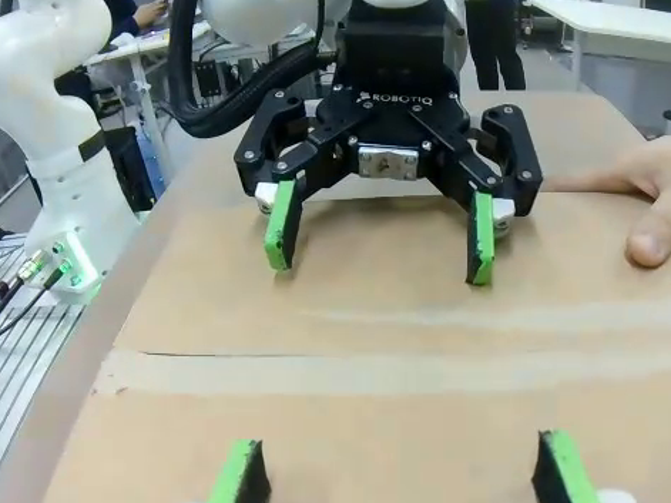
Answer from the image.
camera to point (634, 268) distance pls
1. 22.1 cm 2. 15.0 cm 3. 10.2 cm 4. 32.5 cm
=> 1. 22.1 cm
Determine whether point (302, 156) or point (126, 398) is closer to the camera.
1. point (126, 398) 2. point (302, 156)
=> 1. point (126, 398)
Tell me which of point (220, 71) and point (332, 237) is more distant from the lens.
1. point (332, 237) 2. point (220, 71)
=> 2. point (220, 71)
